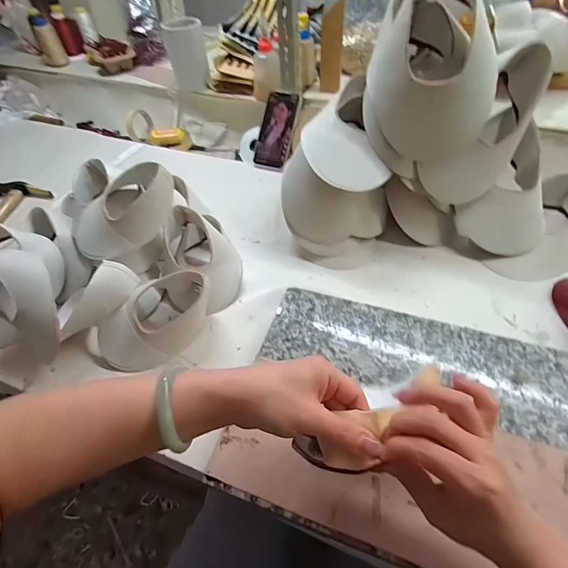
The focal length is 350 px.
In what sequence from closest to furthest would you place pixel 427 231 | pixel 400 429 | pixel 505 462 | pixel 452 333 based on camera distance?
pixel 400 429, pixel 505 462, pixel 452 333, pixel 427 231

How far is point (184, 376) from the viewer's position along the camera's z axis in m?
0.276

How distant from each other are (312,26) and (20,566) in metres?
1.598

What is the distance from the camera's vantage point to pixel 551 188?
2.152 ft

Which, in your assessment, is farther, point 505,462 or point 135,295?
point 135,295

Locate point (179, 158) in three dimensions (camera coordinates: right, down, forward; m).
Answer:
(-0.250, -0.301, 0.832)

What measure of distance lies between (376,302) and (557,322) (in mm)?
249

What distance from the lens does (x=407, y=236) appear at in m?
0.609

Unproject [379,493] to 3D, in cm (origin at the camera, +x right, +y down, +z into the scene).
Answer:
(9.4, 20.7, 34.4)

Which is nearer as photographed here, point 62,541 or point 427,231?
point 427,231

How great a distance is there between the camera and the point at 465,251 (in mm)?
591

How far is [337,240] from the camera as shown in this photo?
1.913 feet

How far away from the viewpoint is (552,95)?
77.0 centimetres

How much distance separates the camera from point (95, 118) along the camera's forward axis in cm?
108.2

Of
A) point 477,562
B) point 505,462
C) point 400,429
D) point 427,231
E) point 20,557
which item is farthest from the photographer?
point 20,557

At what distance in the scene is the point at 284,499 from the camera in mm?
346

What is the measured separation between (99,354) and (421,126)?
0.560 m

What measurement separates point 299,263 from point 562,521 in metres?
0.442

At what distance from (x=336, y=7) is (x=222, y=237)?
20.73 inches

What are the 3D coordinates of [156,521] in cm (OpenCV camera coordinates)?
(-35.2, 65.5, 95.8)

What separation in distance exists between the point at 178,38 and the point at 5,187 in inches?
20.42

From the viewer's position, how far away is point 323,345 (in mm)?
458

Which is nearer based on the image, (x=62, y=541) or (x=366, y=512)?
(x=366, y=512)
